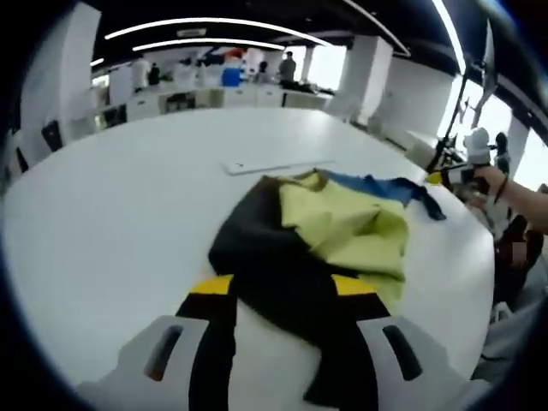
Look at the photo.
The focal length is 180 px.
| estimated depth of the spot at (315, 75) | 4.613 m. |
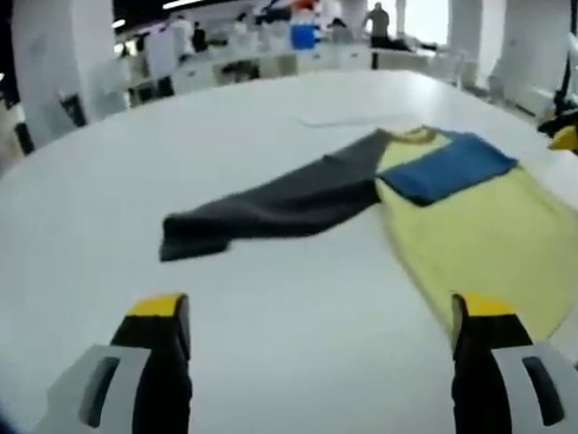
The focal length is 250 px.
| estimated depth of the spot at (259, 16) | 4.726 m. |
